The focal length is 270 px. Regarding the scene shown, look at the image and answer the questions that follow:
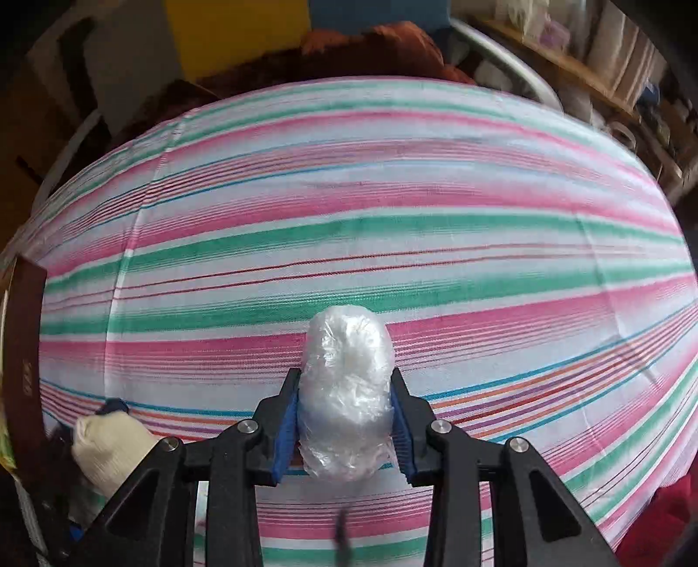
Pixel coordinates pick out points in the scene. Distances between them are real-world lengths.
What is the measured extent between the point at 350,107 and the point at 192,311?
0.670 ft

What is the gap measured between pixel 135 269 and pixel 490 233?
24.0 cm

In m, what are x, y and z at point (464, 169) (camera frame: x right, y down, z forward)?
(0.088, -0.098, 0.161)

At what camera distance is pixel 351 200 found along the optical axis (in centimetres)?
15.4

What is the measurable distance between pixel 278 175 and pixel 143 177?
149 millimetres

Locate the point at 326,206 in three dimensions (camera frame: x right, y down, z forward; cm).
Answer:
(-0.9, -5.9, 15.4)

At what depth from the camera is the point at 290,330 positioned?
0.13 metres

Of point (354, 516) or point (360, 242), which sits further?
point (360, 242)

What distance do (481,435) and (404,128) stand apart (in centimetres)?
21.7

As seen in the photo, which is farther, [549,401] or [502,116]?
[502,116]

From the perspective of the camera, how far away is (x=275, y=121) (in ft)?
0.61

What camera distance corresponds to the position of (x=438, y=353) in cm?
12.5

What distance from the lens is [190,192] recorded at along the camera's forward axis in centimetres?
16.5

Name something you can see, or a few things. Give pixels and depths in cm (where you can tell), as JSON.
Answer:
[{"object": "striped worktop", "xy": [349, 227], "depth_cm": 14.8}, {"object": "cream knit sock ball", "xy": [109, 449]}]

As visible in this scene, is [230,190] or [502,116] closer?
[230,190]

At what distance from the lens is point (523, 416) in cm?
11.0

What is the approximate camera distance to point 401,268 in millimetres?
140

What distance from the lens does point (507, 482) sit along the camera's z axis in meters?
0.05
